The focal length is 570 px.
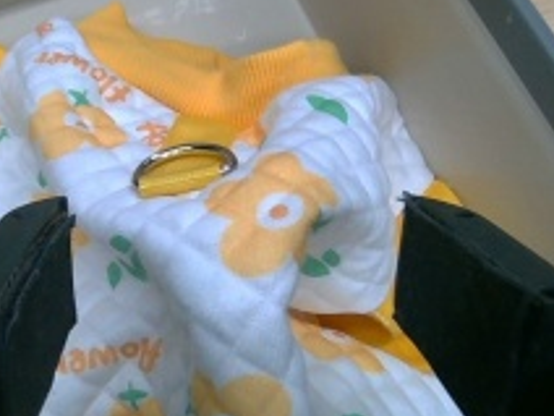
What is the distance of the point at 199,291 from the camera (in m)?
0.107

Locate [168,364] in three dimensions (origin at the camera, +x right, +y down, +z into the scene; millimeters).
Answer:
(-26, 38, 133)

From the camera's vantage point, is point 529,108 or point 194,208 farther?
point 529,108

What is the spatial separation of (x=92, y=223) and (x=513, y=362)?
91 millimetres

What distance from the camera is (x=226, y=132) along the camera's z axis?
0.545 feet

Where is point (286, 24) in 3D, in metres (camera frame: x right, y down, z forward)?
(0.003, -0.076, 0.239)

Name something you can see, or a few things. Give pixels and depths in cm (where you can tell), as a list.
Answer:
- white quilted garment (239,283): 10.5 cm
- gold metal ring (184,168)

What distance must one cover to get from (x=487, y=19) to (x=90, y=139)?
107 millimetres

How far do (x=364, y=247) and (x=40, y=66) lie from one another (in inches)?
4.27

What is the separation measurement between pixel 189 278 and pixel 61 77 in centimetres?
8.8

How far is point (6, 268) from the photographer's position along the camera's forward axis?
0.072 meters

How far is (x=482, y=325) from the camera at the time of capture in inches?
3.36

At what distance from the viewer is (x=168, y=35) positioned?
23.2cm

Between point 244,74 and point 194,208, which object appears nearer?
point 194,208

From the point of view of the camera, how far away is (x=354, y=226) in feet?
0.428

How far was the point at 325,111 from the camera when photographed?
0.477 feet

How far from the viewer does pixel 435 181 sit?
19.3 centimetres

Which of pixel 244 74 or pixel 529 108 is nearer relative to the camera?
pixel 529 108
